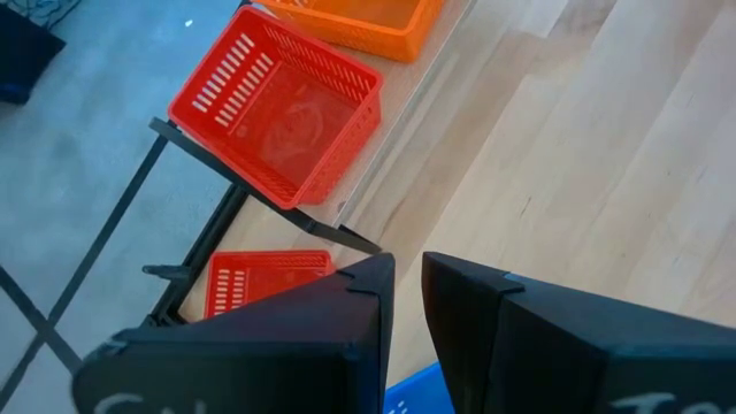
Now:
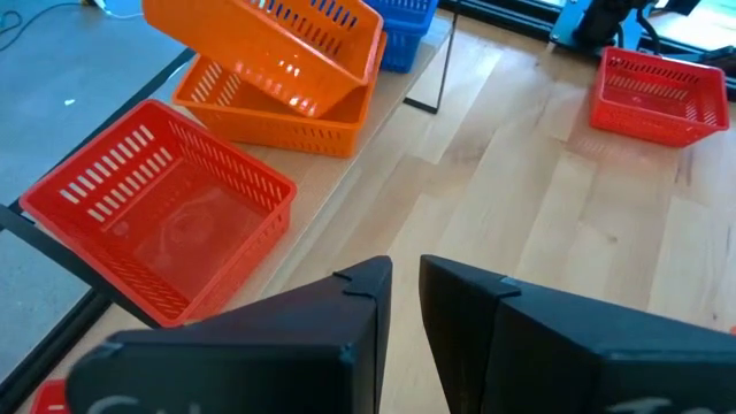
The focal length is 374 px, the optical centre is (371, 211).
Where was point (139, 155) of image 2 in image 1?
[245, 63]
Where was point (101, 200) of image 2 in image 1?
[223, 108]
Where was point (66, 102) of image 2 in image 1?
[186, 24]
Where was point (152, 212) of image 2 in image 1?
[263, 114]
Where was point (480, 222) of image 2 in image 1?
[595, 101]
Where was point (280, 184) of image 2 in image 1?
[367, 76]
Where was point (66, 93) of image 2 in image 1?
[185, 15]
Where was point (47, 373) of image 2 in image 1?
[215, 246]
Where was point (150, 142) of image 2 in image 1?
[251, 48]
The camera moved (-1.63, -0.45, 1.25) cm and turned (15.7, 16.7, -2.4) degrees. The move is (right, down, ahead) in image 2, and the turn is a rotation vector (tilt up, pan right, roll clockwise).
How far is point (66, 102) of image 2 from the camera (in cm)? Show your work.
Same point in image 1: (186, 24)
Lens distortion: small
With the camera's turn undone = (186, 24) rotated by (-15.7, -16.7, 2.4) degrees = (61, 105)
Shift in x = 61 - 66 = -5 px, too small to triangulate
Depth ≈ 147.7 cm
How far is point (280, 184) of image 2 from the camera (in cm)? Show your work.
Same point in image 1: (367, 76)
Lens distortion: small
With the camera's turn undone = (367, 76) rotated by (-15.7, -16.7, 2.4) degrees = (261, 179)
Shift in x = 261 - 280 = -19 px
Pixels from centre = 261 - 371 = -110 px
Depth = (focal length * move right - pixels from centre * move ahead) / shift = (374 * (-1.63) - (-110) * 1.25) / (-19) = (-609.62 - (-137.5)) / (-19) = -472.12 / (-19) = 24.8 cm
